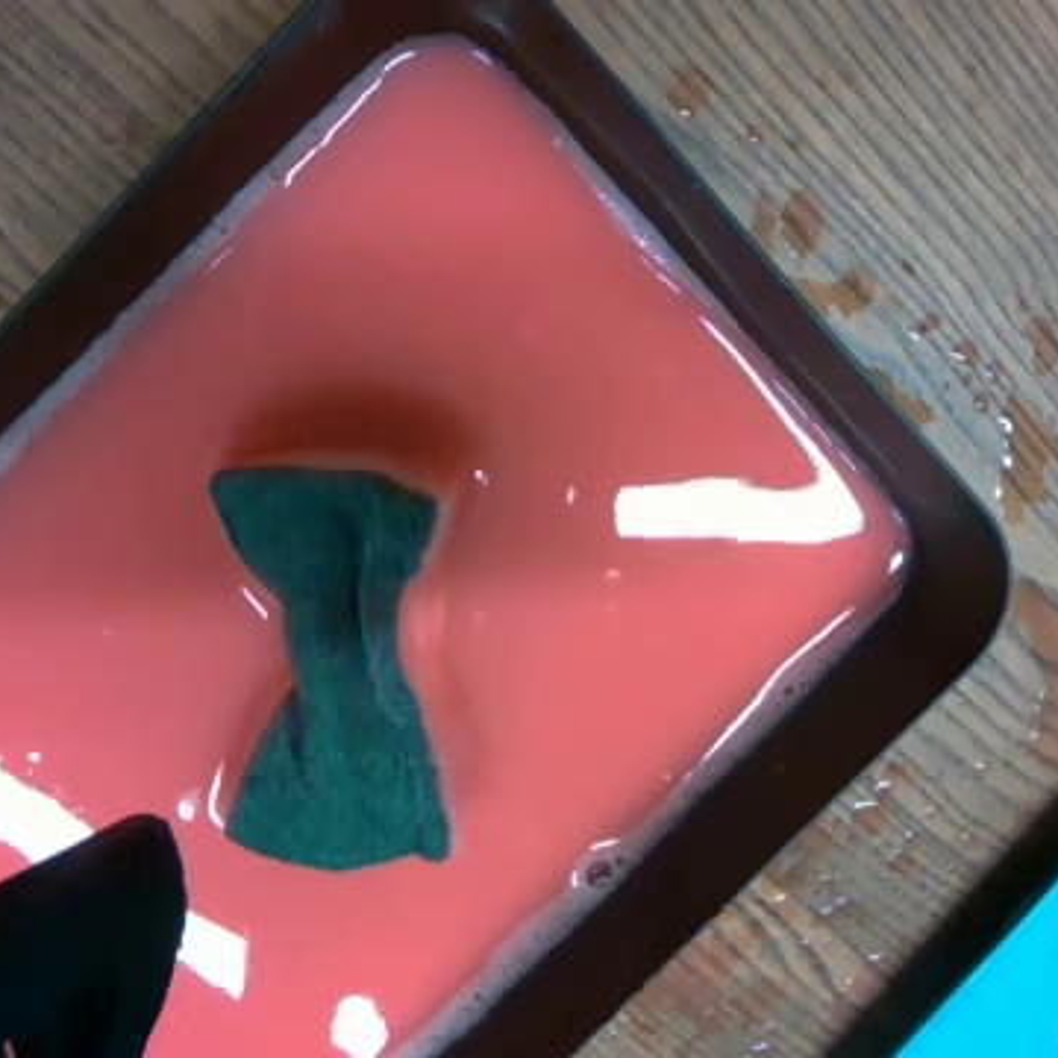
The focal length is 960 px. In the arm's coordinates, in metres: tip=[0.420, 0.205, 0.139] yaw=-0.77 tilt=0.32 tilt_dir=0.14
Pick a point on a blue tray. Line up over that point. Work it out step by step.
Blue tray: pixel (1027, 941)
Going straight down, the gripper lands at: (528, 560)
Offset right in the image ≈ 0.143 m
Offset up in the image ≈ -0.120 m
Image right, in the arm's axes = (cos(yaw), sin(yaw)) = (cos(-0.77), sin(-0.77)) = (0.718, -0.696)
Image up, in the arm's axes = (-sin(yaw), cos(yaw)) = (0.696, 0.718)
Move = offset right × image right + offset up × image up = 0.143 × (0.718, -0.696) + (-0.120) × (0.696, 0.718) = (0.019, -0.186) m
New position = tip + move = (0.420, 0.205) + (0.019, -0.186) = (0.439, 0.019) m
Length of the move = √(0.019² + (-0.186)²) = 0.187 m
Lined up before the move (within 0.02 m)? 0.187 ≥ 0.02, so no
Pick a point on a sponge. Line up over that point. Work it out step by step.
Sponge: pixel (336, 692)
Going straight down, the gripper lands at: (528, 560)
Offset right in the image ≈ -0.043 m
Offset up in the image ≈ -0.021 m
Image right, in the arm's axes = (cos(yaw), sin(yaw)) = (cos(-0.77), sin(-0.77)) = (0.718, -0.696)
Image up, in the arm's axes = (-sin(yaw), cos(yaw)) = (0.696, 0.718)
Move = offset right × image right + offset up × image up = -0.043 × (0.718, -0.696) + (-0.021) × (0.696, 0.718) = (-0.045, 0.015) m
New position = tip + move = (0.420, 0.205) + (-0.045, 0.015) = (0.375, 0.220) m
Length of the move = √((-0.045)² + 0.015²) = 0.047 m
Lined up before the move (within 0.02 m)? 0.047 ≥ 0.02, so no
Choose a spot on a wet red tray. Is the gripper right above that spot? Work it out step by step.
Wet red tray: pixel (589, 295)
Going straight down, the gripper lands at: (528, 560)
Offset right in the image ≈ 0.014 m
Offset up in the image ≈ 0.061 m
Image right, in the arm's axes = (cos(yaw), sin(yaw)) = (cos(-0.77), sin(-0.77)) = (0.718, -0.696)
Image up, in the arm's axes = (-sin(yaw), cos(yaw)) = (0.696, 0.718)
Move = offset right × image right + offset up × image up = 0.014 × (0.718, -0.696) + 0.061 × (0.696, 0.718) = (0.053, 0.034) m
New position = tip + move = (0.420, 0.205) + (0.053, 0.034) = (0.473, 0.239) m
Length of the move = √(0.053² + 0.034²) = 0.063 m
Lined up (within 0.02 m)? 0.063 ≥ 0.02, so no
